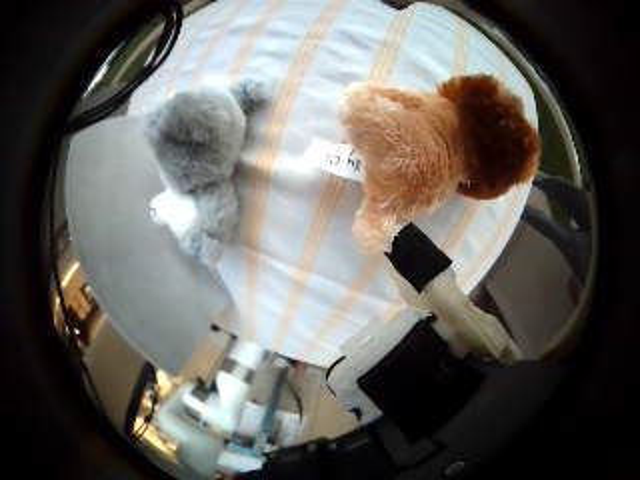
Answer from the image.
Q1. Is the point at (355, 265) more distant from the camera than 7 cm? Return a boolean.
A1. True

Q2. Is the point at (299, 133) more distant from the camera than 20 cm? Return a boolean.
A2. False

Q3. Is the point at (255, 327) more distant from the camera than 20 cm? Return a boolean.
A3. True

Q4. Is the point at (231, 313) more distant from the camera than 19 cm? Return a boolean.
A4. True

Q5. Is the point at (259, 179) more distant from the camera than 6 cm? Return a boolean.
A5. True

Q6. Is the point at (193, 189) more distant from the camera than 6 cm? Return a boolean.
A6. True

